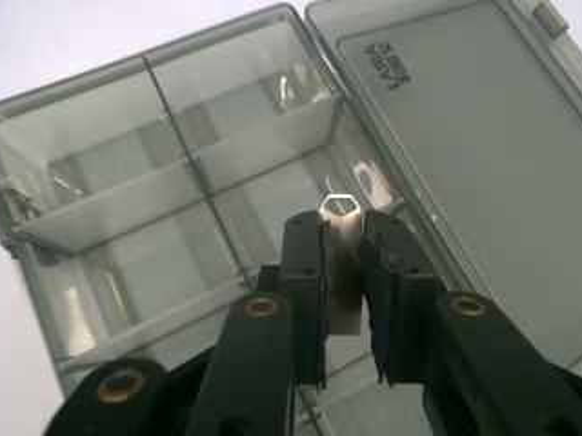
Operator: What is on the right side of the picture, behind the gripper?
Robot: A clear plastic lid
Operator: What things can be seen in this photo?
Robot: Black gripper, small metal piece, clear divided box with open lid, white surface
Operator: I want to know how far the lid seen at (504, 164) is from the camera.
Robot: roughly 7.6 inches
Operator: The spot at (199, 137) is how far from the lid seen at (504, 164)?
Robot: roughly 6.0 inches
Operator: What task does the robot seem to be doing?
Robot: It seems to be putting a small metal piece into a divided box or taking it out.
